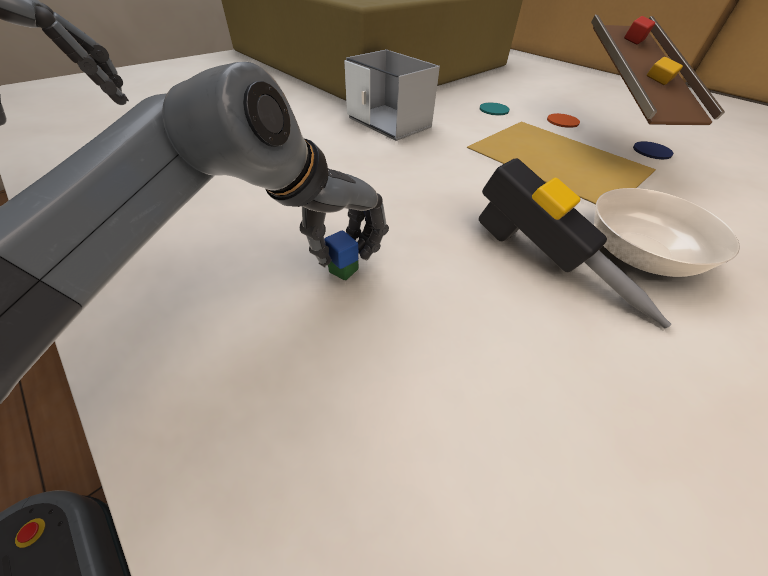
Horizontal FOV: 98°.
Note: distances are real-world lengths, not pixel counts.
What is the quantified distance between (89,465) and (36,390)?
1.253 feet

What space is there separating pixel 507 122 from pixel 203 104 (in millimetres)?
878

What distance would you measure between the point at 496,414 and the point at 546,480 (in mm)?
71

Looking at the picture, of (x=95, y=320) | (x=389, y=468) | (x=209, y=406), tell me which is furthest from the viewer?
(x=95, y=320)

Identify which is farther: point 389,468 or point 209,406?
point 209,406

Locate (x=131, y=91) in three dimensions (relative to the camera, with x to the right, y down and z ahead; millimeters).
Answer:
(-737, -573, 978)

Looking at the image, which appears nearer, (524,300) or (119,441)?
(119,441)

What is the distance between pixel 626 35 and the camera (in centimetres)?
72.3

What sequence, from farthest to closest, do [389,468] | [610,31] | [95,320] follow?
[610,31], [95,320], [389,468]

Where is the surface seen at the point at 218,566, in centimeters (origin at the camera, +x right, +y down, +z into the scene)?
(-13.2, 22.3, 26.8)

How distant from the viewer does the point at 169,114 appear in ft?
0.80

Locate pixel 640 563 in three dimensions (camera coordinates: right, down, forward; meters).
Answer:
(0.212, 0.228, 0.277)

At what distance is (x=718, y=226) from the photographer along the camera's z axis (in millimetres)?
513

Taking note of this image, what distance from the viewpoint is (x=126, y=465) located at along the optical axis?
0.32 metres

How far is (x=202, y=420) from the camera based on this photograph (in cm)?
34.5

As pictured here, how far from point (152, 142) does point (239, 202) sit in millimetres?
383

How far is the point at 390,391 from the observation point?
37.3 centimetres

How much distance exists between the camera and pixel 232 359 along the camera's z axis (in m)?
0.39

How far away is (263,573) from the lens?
0.873 feet

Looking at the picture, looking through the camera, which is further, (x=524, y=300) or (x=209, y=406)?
(x=524, y=300)

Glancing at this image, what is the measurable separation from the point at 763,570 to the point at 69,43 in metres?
0.82

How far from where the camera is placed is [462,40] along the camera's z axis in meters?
1.04

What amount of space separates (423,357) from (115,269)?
0.30 meters
